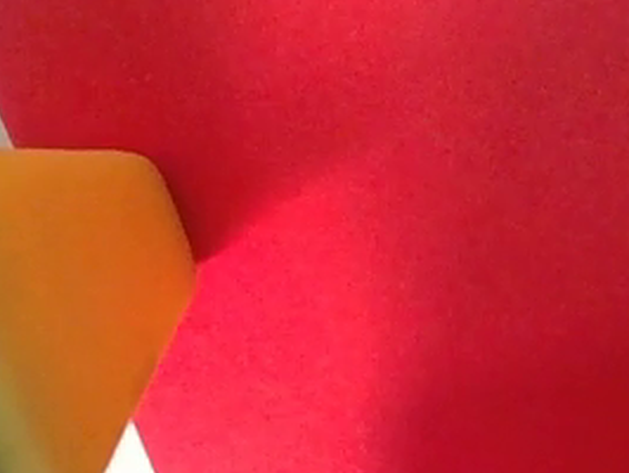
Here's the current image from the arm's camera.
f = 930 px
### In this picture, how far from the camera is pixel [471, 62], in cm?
About 7.6 centimetres.

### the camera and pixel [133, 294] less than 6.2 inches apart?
Yep.

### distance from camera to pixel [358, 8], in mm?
About 80 millimetres.

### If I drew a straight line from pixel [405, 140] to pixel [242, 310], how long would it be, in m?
About 0.028 metres.

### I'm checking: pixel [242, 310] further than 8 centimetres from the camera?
Yep.

